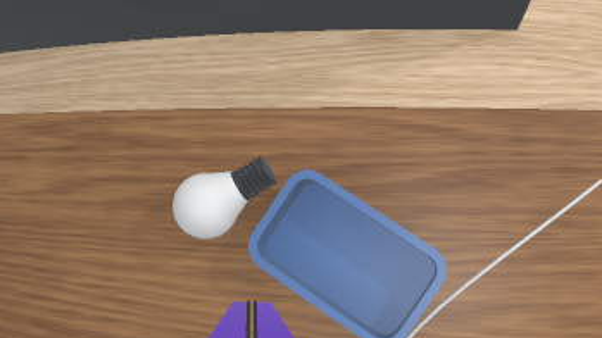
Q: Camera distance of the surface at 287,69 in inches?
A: Its depth is about 44.7 in.
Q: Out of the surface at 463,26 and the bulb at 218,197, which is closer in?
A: Pretty sure it's the bulb at 218,197.
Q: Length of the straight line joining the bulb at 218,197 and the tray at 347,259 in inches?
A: Roughly 4.3 in in a straight line.
